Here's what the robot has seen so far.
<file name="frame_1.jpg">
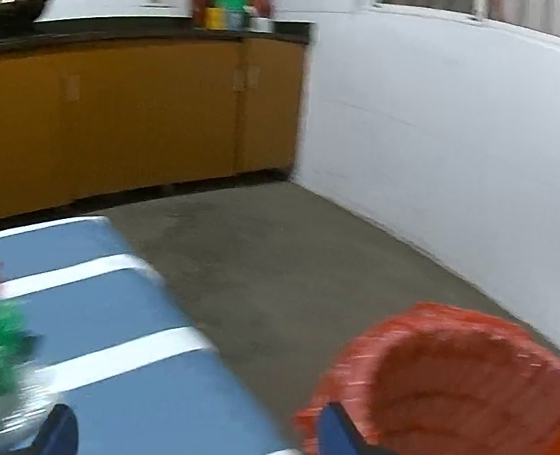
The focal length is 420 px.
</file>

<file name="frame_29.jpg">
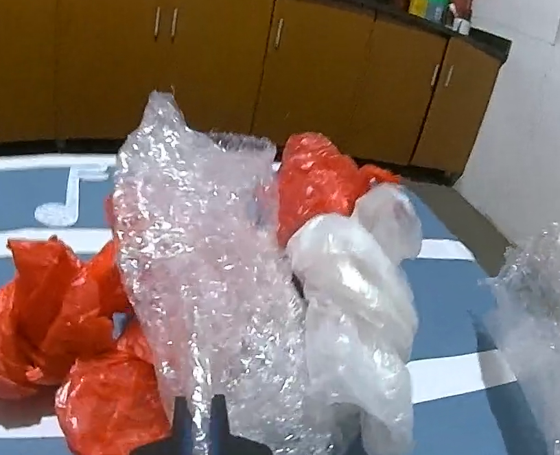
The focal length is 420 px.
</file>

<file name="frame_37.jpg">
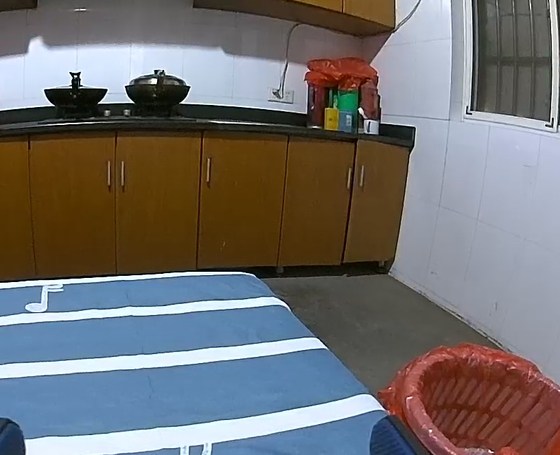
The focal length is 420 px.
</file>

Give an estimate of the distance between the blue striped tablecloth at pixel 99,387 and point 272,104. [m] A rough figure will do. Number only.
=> 2.3
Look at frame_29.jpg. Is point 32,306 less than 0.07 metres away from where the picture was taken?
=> Nope
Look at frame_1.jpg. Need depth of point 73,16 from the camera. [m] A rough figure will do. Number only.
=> 1.7
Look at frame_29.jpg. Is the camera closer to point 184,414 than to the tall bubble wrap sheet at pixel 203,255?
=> Yep
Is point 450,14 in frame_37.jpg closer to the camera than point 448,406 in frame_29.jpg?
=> Nope
